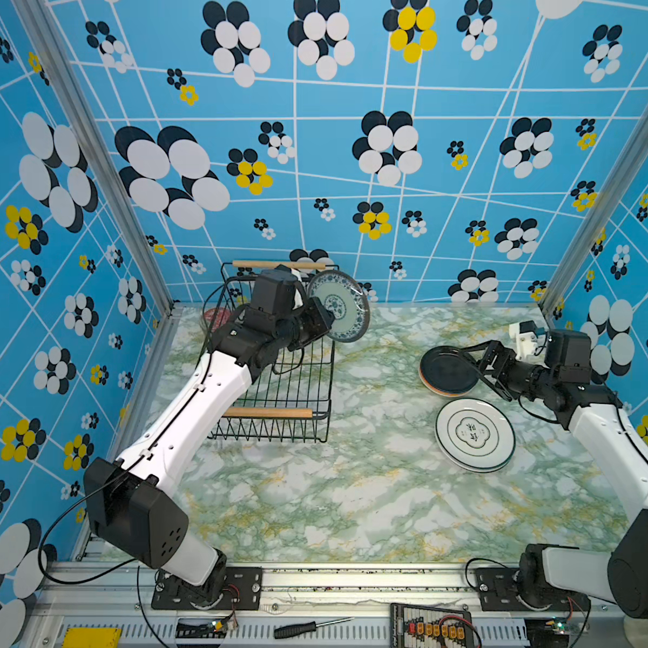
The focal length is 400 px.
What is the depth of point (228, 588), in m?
0.745
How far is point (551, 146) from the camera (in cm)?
89.6
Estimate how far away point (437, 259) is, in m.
1.147
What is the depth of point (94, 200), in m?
0.908
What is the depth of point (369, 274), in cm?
119.5
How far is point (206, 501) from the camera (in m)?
0.857
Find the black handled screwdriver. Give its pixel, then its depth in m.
(306, 626), 0.712 m
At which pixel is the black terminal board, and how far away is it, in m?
(413, 625), 0.702 m
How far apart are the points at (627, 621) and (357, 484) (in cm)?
53.8
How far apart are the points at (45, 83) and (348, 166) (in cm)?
61.2
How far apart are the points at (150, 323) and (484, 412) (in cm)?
96.3
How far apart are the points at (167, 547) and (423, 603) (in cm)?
51.9
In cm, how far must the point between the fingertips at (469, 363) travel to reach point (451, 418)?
18.5
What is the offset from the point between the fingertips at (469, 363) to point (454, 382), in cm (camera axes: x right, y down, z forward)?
2.4, 6.0, 18.2
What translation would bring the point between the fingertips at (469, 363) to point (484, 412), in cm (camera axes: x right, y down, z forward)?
7.8, 12.5, 12.5
